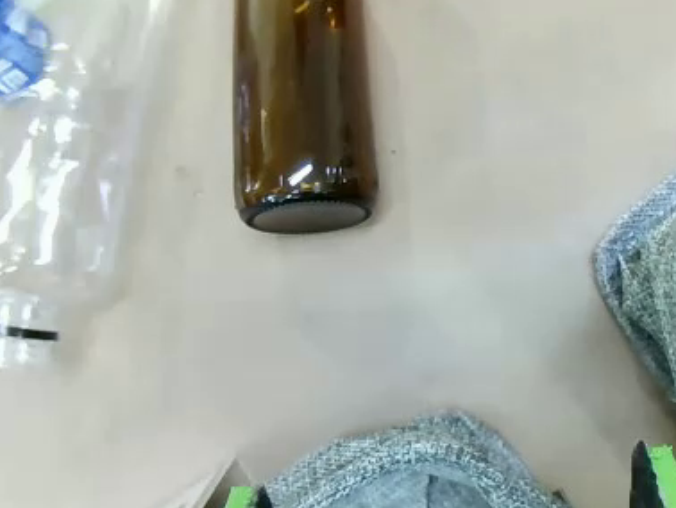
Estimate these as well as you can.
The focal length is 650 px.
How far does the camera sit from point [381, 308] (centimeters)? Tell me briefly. The distance between the lens and point [381, 308] is 25.8 centimeters.
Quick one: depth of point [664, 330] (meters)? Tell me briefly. Point [664, 330] has a depth from the camera of 0.167 meters.
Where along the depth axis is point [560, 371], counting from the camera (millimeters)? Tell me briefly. The camera sees point [560, 371] at a depth of 234 millimeters.
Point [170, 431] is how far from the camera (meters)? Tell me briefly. The distance between the lens and point [170, 431] is 0.275 meters.
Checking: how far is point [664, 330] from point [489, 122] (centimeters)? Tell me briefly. Straight-line distance, point [664, 330] to point [489, 122]: 12.3 centimeters.
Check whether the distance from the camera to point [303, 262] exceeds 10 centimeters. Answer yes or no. Yes.
